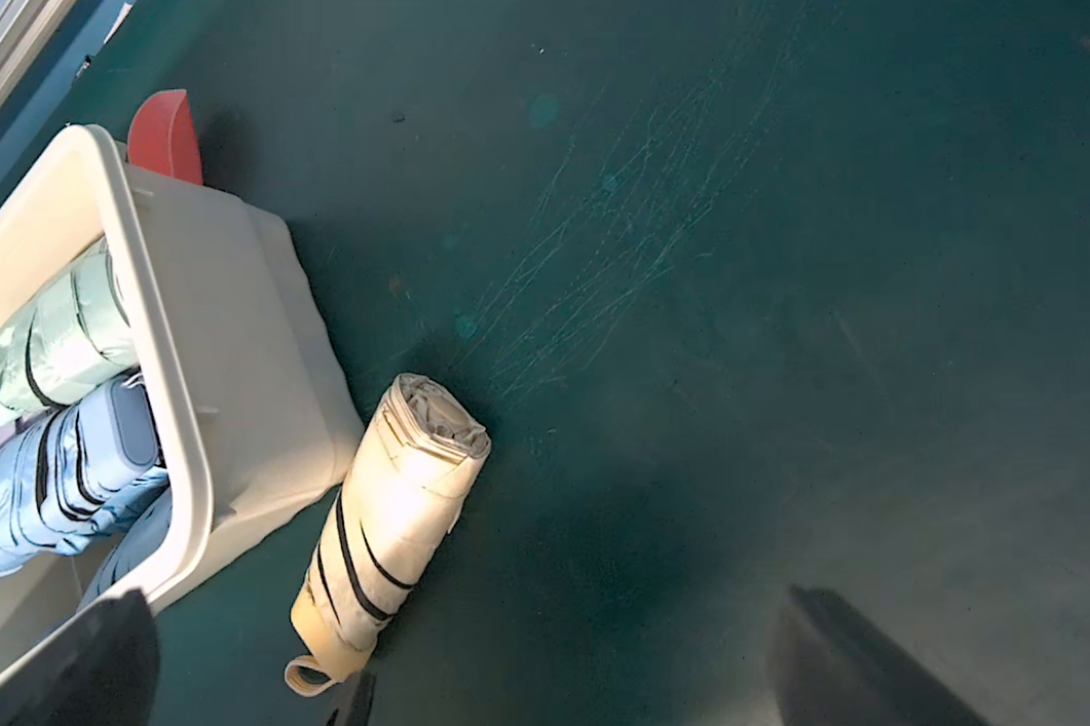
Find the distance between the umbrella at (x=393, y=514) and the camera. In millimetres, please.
353
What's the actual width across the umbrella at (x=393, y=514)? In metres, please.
0.059
